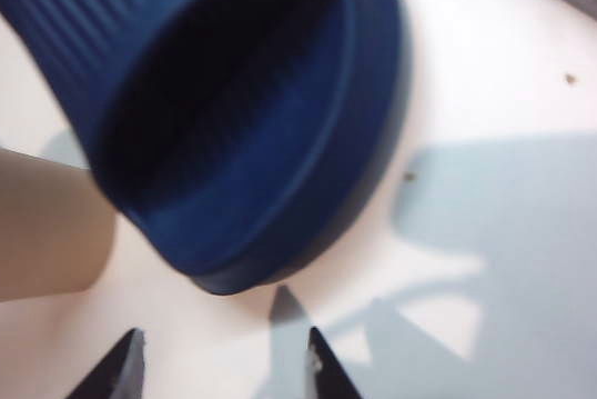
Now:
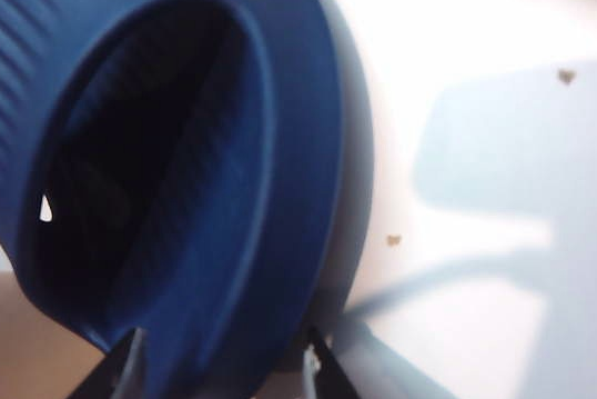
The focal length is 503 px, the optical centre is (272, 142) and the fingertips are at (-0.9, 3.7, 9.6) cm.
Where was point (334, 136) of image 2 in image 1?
[390, 92]
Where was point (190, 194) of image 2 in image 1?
[242, 115]
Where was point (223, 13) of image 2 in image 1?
out of view
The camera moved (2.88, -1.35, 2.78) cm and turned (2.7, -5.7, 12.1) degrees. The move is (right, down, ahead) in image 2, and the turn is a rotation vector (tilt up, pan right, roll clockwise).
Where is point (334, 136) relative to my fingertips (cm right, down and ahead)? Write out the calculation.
In image 1: (390, 92)
Lens distortion: small
Without the rotation = (390, 92) rotated by (-2.7, 5.7, -12.1) degrees = (432, 85)
Parallax in x = 432 - 334 = 98 px
Pixels from centre = 432 - 272 = 160 px
Depth = (focal length * move right - pixels from centre * move ahead) / parallax = (503 * 2.88 - 160 * 2.78) / 98 = (1448.64 - 444.8) / 98 = 1003.84 / 98 = 10.2 cm
Right of the camera = (x - centre x) * depth / focal length = (334 - 272) * 10.2 / 503 = 1.3 cm
Down from the camera = (y - centre y) * depth / focal length = (136 - 142) * 10.2 / 503 = -0.1 cm
From the fingertips = (right, down, depth) - fingertips = (1.3, -0.1, 10.2) - (-0.9, 3.7, 9.6) = (2.2, -3.8, 0.6) cm
If I closed now, would that point be between the fingertips? no
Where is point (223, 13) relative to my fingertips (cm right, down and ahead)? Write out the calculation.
In image 1: out of view, so can't triangulate
Depth ~ 10.4 cm
Right of the camera = (x - centre x) * depth / focal length = (223 - 272) * 10.4 / 503 = -1.0 cm
Down from the camera = (y - centre y) * depth / focal length = (13 - 142) * 10.4 / 503 = -2.7 cm
From the fingertips = (right, down, depth) - fingertips = (-1.0, -2.7, 10.4) - (-0.9, 3.7, 9.6) = (-0.1, -6.4, 0.8) cm
If I closed now, would that point be between the fingertips? no
